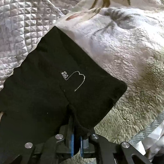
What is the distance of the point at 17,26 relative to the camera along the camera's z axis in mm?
321

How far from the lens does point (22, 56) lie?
1.419 feet

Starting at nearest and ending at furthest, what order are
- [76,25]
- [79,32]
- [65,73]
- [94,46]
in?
[94,46] < [65,73] < [79,32] < [76,25]

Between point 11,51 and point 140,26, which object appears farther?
point 11,51

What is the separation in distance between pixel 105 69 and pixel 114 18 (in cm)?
14.1

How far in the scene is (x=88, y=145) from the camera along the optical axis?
2.81 inches

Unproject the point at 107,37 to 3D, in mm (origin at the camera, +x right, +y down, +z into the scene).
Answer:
(47, -82, 164)

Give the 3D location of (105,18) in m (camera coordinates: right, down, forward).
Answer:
(0.060, -0.159, 0.203)

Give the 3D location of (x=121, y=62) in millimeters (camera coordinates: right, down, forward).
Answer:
(56, -29, 129)

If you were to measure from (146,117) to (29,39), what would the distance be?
0.528 m

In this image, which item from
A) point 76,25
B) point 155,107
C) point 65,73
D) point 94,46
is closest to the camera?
point 155,107

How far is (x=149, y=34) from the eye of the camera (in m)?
0.111

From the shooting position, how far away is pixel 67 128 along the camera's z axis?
0.091 meters

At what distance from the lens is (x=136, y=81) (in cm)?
11.1

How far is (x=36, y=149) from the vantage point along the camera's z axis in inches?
2.30

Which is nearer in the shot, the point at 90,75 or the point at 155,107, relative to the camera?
the point at 155,107

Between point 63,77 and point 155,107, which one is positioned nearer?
point 155,107

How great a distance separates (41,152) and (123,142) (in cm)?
6.8

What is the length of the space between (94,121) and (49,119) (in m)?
0.088

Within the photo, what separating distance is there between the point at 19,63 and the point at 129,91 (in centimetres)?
52.5

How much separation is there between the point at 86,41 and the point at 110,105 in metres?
0.144

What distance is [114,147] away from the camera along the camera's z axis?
0.214 feet

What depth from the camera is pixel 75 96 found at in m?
0.158
